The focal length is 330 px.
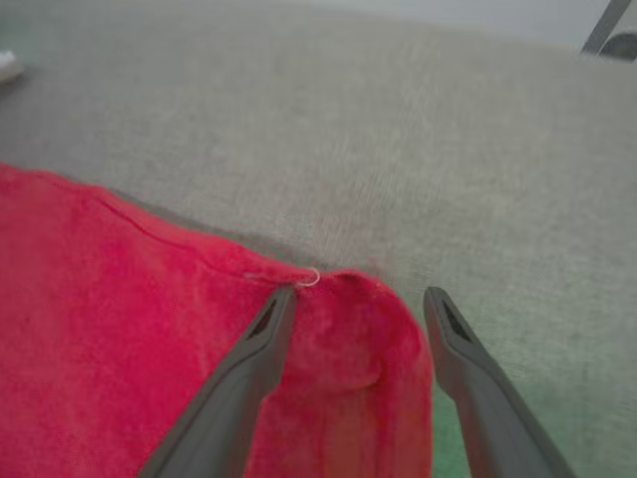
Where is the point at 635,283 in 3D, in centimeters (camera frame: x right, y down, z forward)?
(11.5, 1.5, 10.4)

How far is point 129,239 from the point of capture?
0.453ft

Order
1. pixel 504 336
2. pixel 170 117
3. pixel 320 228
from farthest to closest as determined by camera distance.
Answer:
pixel 170 117 → pixel 320 228 → pixel 504 336

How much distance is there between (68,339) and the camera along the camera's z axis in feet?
0.415

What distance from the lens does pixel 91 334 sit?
0.412 ft

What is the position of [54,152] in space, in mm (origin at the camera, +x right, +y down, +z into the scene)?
(-124, -41, 169)

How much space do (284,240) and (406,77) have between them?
9.8cm

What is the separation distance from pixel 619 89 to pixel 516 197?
0.275ft

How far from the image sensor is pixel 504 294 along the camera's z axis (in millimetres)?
110

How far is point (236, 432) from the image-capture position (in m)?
0.064

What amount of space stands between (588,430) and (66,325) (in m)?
0.187

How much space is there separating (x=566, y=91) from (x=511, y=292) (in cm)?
10.3

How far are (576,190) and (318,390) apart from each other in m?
0.125

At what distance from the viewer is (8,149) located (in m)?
0.176

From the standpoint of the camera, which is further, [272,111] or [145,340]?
[272,111]

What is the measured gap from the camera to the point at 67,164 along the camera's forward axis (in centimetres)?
16.4

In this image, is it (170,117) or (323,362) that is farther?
(170,117)

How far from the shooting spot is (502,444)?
0.054m

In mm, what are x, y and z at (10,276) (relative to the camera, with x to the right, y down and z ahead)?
(-123, 15, 140)

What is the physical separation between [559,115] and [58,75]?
0.254 meters

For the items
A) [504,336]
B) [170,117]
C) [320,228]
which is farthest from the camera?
[170,117]

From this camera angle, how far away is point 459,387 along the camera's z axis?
2.81 inches

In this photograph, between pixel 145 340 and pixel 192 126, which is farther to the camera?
pixel 192 126
